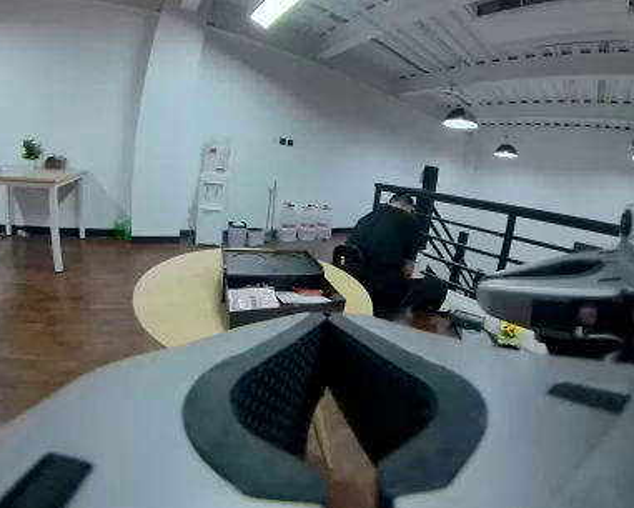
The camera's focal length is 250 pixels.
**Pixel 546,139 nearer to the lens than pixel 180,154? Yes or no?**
No

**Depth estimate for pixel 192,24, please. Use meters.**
Around 1.82 m

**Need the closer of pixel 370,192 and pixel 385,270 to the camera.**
Pixel 385,270

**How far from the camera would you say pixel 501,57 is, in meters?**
Around 2.21 m

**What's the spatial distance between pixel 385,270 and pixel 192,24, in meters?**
Around 3.10 m

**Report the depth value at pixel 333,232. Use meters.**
Around 4.03 m

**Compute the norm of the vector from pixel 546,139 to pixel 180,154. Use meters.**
Around 6.74 m

